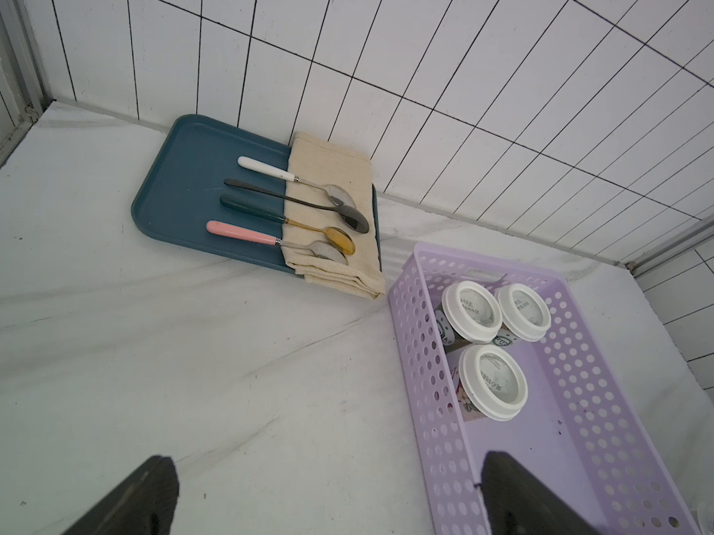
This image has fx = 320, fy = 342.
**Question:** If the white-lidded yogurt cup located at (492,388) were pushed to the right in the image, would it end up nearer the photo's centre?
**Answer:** no

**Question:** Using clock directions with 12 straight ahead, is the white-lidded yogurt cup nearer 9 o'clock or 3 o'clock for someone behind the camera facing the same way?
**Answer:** 3 o'clock

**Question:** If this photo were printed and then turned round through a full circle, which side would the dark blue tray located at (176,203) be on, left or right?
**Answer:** left

